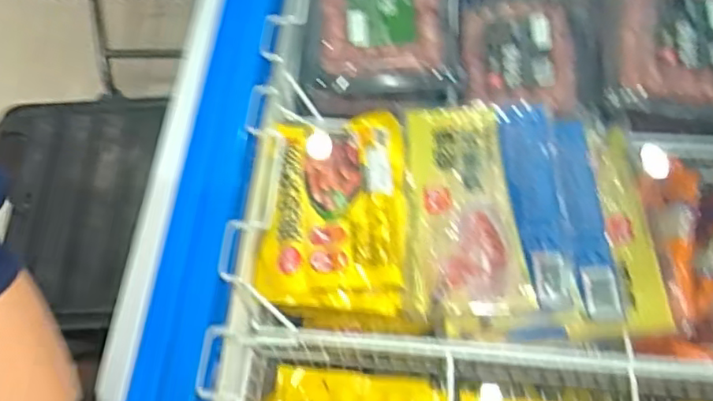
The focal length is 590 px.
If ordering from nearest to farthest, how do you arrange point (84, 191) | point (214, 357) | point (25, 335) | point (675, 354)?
point (25, 335) → point (214, 357) → point (675, 354) → point (84, 191)

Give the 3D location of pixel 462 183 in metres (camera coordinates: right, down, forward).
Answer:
(0.127, -0.020, 0.703)

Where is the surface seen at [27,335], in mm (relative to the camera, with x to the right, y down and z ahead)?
(-190, 78, 341)

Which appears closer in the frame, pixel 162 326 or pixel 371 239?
pixel 162 326

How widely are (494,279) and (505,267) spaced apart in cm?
1.8

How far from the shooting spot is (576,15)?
2.972ft

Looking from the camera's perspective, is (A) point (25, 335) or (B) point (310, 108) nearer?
(A) point (25, 335)

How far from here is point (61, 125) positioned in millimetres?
843

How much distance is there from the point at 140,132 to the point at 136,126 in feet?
0.036

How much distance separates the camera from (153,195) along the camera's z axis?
52.6 centimetres

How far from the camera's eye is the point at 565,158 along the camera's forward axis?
2.323ft

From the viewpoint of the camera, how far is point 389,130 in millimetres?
713

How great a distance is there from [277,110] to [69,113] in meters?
0.339

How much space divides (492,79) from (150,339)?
545mm

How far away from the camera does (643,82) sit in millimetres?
706

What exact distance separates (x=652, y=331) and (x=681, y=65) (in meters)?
0.340

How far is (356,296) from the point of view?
2.115ft

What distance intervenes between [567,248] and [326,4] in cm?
42.9

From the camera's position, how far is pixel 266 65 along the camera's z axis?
2.321 feet

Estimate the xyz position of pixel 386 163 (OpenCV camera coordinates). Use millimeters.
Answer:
(36, -44, 700)

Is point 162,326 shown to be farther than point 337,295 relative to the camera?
No

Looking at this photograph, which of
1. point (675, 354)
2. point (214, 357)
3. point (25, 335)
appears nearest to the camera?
point (25, 335)

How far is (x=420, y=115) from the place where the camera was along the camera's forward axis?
0.738m
